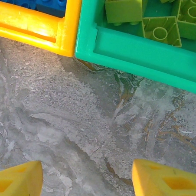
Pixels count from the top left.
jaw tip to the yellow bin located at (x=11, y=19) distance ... 0.13 m.
